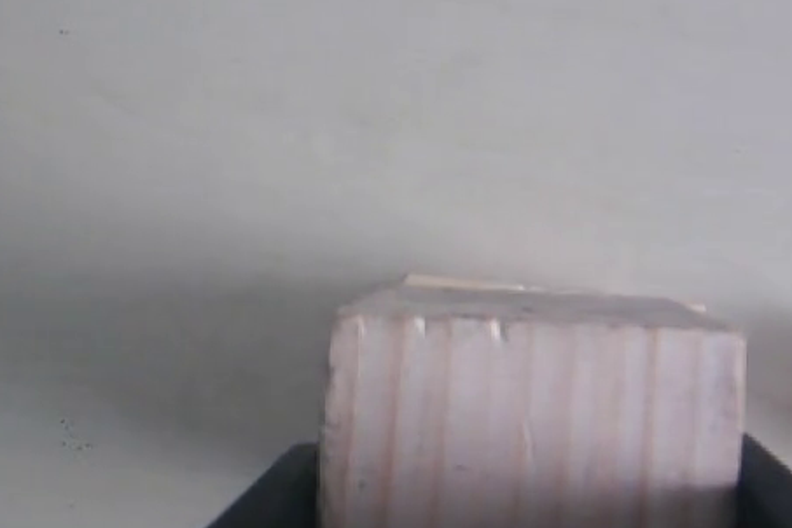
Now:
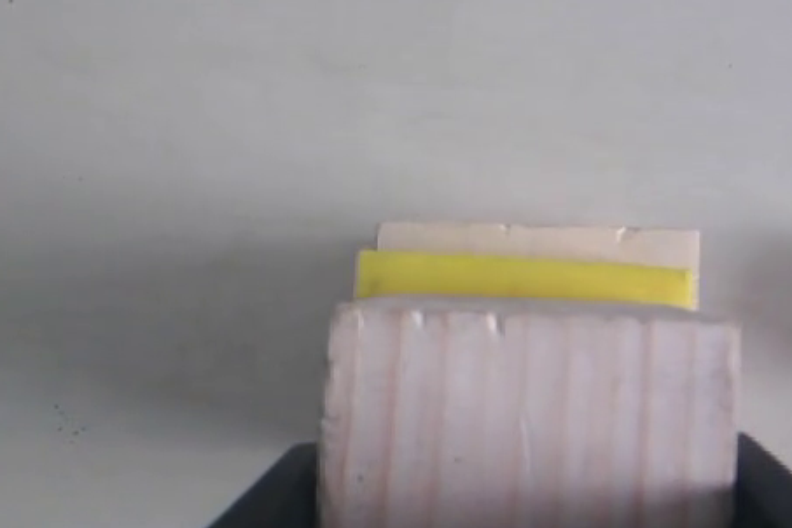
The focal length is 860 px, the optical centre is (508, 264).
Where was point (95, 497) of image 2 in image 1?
[91, 514]
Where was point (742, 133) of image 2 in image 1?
[742, 215]
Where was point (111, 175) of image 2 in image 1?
[141, 203]
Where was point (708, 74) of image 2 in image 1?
[715, 157]
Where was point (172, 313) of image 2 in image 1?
[186, 340]
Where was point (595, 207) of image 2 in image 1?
[600, 272]
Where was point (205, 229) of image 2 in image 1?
[227, 262]
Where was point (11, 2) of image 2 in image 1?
[64, 33]
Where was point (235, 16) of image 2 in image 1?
[276, 65]
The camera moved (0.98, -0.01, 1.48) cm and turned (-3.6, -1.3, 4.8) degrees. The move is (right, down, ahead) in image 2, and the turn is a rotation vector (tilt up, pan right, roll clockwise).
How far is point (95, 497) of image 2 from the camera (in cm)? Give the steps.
In image 1: (91, 514)
Lens distortion: small
Corrected for the turn = (91, 514) rotated by (3.6, 1.3, -4.8) degrees = (141, 486)
Parallax in x = 141 − 95 = 46 px
Pixels from centre = 141 − 508 = -367 px
Depth = (focal length × move right − pixels from centre × move ahead) ÷ parallax = (860 × 0.98 − (-367) × 1.48) ÷ 46 = (842.8 − (-543.16)) ÷ 46 = 1385.96 ÷ 46 = 30.1 cm
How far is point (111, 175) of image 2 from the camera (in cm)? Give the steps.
In image 1: (141, 203)
Lens distortion: small
Corrected for the turn = (141, 203) rotated by (3.6, 1.3, -4.8) degrees = (156, 179)
Parallax in x = 156 − 111 = 45 px
Pixels from centre = 156 − 508 = -352 px
Depth = (focal length × move right − pixels from centre × move ahead) ÷ parallax = (860 × 0.98 − (-352) × 1.48) ÷ 45 = (842.8 − (-520.96)) ÷ 45 = 1363.76 ÷ 45 = 30.3 cm
